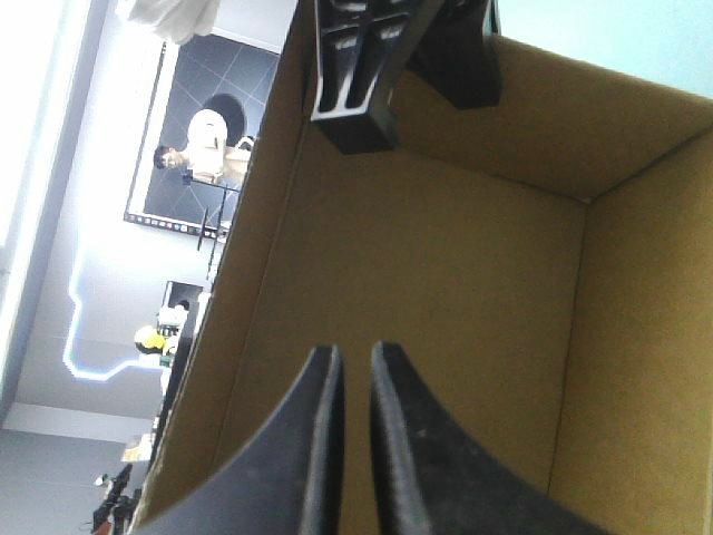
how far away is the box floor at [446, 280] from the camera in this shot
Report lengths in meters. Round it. 0.3
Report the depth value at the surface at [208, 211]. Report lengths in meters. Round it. 4.5
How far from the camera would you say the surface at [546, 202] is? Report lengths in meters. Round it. 0.3
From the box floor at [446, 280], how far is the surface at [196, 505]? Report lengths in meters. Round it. 0.2
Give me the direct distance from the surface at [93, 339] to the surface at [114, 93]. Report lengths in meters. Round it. 1.9
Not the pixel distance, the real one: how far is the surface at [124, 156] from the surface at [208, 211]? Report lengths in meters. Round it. 0.8
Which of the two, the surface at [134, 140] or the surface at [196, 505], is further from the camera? surface at [134, 140]
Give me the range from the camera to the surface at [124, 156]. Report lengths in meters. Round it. 4.3
